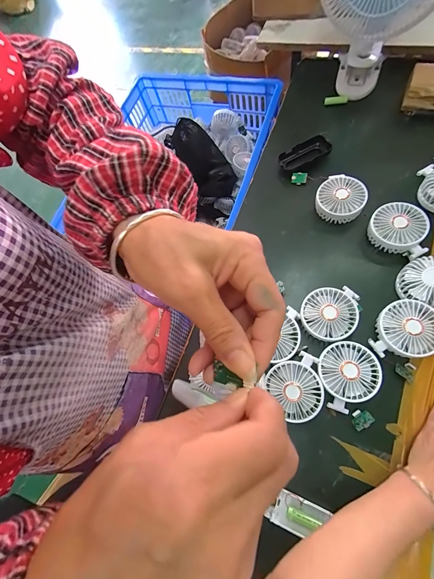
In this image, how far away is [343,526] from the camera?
0.305 m

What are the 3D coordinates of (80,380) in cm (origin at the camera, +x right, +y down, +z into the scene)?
(-13.9, 9.3, 27.7)

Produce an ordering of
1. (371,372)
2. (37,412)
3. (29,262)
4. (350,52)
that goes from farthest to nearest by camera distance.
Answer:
(350,52), (371,372), (37,412), (29,262)

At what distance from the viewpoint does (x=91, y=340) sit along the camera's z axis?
28.9 centimetres

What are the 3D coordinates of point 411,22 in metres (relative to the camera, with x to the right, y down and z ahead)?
(0.304, -0.417, 0.424)

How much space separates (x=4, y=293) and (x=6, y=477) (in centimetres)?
15.5

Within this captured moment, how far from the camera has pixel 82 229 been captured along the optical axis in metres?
0.189

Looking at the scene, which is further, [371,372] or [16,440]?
[371,372]

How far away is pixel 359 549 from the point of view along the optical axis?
0.948 ft

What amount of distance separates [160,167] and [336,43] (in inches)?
26.28

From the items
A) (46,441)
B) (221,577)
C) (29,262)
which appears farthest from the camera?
(46,441)

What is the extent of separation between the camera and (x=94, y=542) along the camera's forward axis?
0.096 metres

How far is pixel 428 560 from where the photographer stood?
0.351 m

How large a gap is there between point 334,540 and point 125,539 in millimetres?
320

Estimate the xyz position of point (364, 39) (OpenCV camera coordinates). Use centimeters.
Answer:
(26.8, -45.6, 49.5)

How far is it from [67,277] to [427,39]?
791 mm

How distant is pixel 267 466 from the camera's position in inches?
4.35

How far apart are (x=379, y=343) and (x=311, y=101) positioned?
662mm

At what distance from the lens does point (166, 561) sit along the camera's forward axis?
0.292ft

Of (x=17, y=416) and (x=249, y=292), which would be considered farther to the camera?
(x=17, y=416)

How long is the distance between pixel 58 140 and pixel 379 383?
485 mm

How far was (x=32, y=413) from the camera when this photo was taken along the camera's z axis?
0.212m

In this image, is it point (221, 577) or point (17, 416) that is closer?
point (221, 577)
